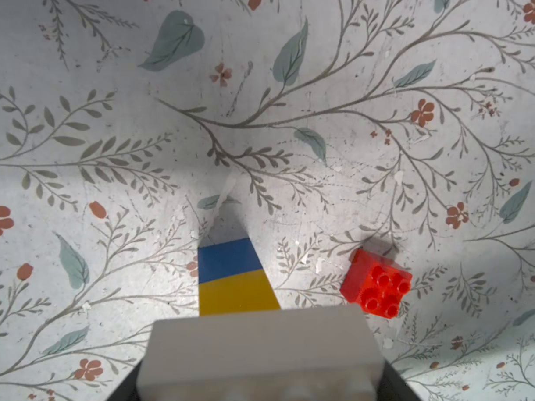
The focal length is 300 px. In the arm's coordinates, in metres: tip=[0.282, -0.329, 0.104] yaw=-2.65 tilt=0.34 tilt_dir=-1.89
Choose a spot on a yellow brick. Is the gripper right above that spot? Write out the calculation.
Yellow brick: pixel (236, 293)
Going straight down, the gripper lands at: (260, 366)
Offset right in the image ≈ -0.001 m
Offset up in the image ≈ 0.004 m
Image right, in the arm's axes = (cos(yaw), sin(yaw)) = (cos(-2.65), sin(-2.65)) = (-0.882, -0.472)
Image up, in the arm's axes = (-sin(yaw), cos(yaw)) = (0.472, -0.882)
Move = offset right * image right + offset up * image up = -0.001 * (-0.882, -0.472) + 0.004 * (0.472, -0.882) = (0.003, -0.003) m
Goal = tip + move = (0.282, -0.329) + (0.003, -0.003) = (0.285, -0.332) m
Distance to move = sqrt(0.003^2 + (-0.003)^2) = 0.004 m
Lined up (within 0.02 m)? 0.004 < 0.02, so yes
